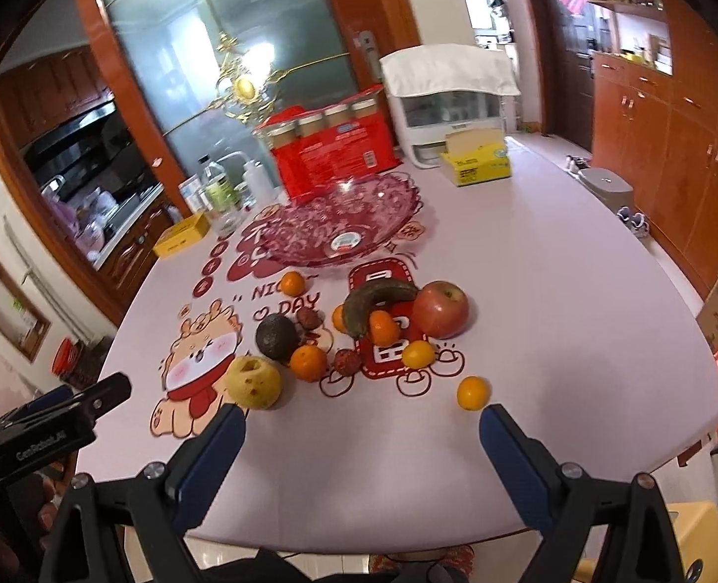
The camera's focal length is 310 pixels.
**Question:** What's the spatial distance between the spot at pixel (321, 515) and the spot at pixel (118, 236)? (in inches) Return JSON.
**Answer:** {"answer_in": 71.1}

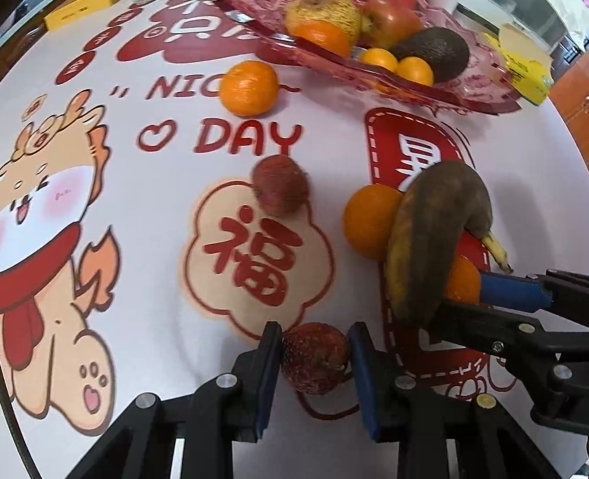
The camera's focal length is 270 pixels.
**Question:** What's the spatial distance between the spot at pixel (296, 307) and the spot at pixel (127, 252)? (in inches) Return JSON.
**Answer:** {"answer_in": 4.0}

